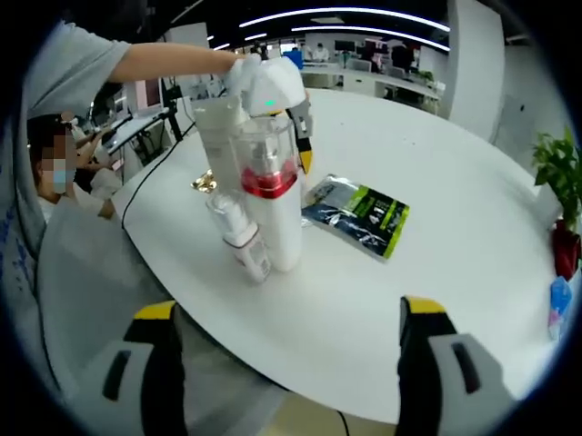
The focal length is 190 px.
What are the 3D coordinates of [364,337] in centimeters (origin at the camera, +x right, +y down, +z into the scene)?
(7.7, 12.6, 15.8)

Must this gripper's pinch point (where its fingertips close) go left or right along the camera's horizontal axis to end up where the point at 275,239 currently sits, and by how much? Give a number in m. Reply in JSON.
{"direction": "left", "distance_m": 0.024}

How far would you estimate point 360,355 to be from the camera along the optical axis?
5.69 inches

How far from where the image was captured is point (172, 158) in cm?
48.1

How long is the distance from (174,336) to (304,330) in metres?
0.14

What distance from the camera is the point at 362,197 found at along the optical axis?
291mm

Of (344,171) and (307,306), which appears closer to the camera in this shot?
(307,306)

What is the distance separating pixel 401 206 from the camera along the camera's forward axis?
271mm

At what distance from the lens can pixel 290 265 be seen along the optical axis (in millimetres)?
214

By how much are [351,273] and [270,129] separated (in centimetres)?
17.9

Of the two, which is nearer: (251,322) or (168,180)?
(251,322)

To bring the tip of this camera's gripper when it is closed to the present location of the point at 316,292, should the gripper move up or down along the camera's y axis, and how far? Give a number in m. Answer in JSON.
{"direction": "down", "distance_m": 0.030}

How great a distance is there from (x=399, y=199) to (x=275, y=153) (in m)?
0.26

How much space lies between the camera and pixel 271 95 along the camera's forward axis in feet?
0.55

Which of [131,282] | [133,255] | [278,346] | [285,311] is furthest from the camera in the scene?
[133,255]

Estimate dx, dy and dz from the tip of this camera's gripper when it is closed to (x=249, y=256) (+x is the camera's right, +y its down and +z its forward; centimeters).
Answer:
(-4.7, -1.9, 3.8)

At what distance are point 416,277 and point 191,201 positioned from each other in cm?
38.7

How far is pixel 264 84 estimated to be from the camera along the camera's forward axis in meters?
0.16

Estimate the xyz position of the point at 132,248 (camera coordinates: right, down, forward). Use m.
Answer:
(-0.299, 0.061, 0.268)

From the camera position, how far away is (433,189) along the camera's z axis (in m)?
0.30

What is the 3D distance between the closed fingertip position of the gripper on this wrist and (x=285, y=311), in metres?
0.08

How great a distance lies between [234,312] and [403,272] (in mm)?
208

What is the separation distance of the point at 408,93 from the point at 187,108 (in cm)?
308.0

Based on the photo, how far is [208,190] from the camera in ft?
1.14

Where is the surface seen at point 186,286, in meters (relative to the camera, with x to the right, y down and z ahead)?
(-0.135, 0.092, 0.212)

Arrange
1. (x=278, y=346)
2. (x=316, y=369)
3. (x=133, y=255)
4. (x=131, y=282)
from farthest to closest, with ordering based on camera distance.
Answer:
(x=133, y=255) → (x=131, y=282) → (x=278, y=346) → (x=316, y=369)

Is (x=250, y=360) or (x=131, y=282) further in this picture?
(x=131, y=282)
